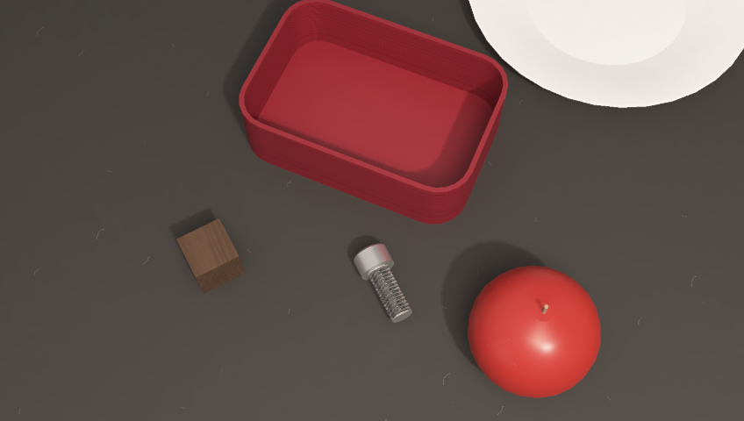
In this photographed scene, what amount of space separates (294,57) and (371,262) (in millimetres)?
192

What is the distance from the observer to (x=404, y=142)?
27.44 inches

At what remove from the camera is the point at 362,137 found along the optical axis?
0.699m

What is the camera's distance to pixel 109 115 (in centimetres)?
71.1

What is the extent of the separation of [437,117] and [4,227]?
12.90 inches

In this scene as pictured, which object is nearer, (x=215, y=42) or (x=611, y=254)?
(x=611, y=254)

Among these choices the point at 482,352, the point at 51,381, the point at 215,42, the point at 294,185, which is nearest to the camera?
the point at 482,352

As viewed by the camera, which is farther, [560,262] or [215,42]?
[215,42]

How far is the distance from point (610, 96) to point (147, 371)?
388mm

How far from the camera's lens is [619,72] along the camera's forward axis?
0.717 metres

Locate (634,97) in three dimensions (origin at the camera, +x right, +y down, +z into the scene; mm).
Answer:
(196, -84, 695)

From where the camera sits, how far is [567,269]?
0.657 m

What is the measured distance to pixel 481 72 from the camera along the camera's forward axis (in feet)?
2.246

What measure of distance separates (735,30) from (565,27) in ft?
0.425

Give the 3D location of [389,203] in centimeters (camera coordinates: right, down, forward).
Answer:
(1.2, -0.5, 66.8)

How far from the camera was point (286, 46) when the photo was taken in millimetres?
707

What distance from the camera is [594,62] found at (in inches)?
28.54
